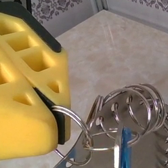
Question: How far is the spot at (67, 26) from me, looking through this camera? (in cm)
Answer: 88.6

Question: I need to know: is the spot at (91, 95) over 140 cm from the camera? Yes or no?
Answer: no

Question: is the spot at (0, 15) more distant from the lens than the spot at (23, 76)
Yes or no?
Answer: yes

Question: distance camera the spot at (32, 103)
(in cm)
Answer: 9.5

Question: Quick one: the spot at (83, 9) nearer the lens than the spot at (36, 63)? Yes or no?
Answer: no

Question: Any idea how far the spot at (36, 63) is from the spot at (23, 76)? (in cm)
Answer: 1.4

